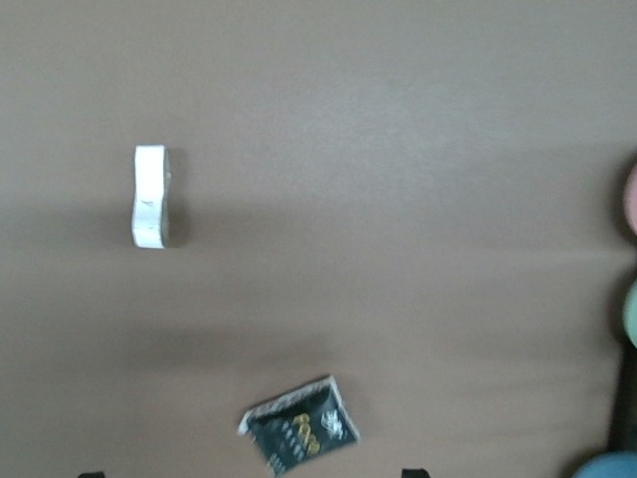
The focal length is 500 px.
1. Scanning the image column by column from right to left, which do you reach first, the tape roll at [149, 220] or the black printed packet at [303, 424]?
The black printed packet.
2. Suppose another picture is butted against this photo's left edge. Is the tape roll nearer that shared border than the opposite edge?
Yes.
